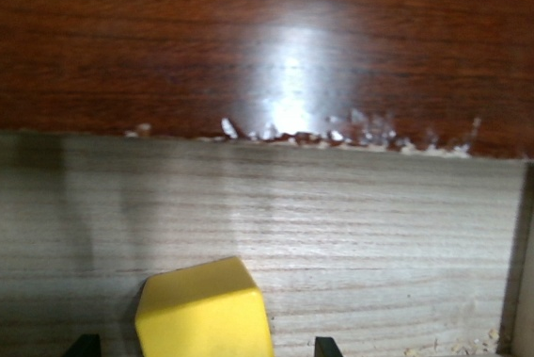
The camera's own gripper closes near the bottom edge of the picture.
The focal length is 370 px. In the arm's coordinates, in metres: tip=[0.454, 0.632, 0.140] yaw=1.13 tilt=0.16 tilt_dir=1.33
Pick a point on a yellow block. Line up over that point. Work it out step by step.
Yellow block: at (205, 349)
Where the gripper would land: (211, 346)
Offset right in the image ≈ -0.005 m
Offset up in the image ≈ 0.008 m
Image right, in the arm's axes = (cos(yaw), sin(yaw)) = (cos(1.13), sin(1.13)) = (0.427, 0.904)
Image up, in the arm's axes = (-sin(yaw), cos(yaw)) = (-0.904, 0.427)
Move = offset right · image right + offset up · image up = -0.005 · (0.427, 0.904) + 0.008 · (-0.904, 0.427) = (-0.009, -0.001) m
New position = tip + move = (0.454, 0.632) + (-0.009, -0.001) = (0.445, 0.631) m
Length of the move = √((-0.009)² + (-0.001)²) = 0.009 m
Lined up already (within 0.02 m)? 0.009 < 0.02, so yes
